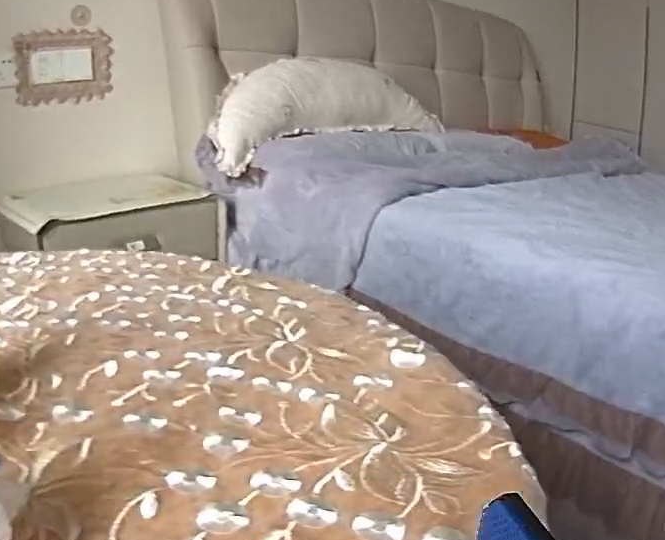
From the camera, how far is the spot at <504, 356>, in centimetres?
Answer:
About 98 centimetres
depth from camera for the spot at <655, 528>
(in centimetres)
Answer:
About 79 centimetres
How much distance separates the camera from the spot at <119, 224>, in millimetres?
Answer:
About 1285 millimetres
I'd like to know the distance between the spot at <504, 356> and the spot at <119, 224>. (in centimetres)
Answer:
About 84 centimetres
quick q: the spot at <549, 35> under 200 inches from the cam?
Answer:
Yes
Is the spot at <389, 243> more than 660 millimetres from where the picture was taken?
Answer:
Yes
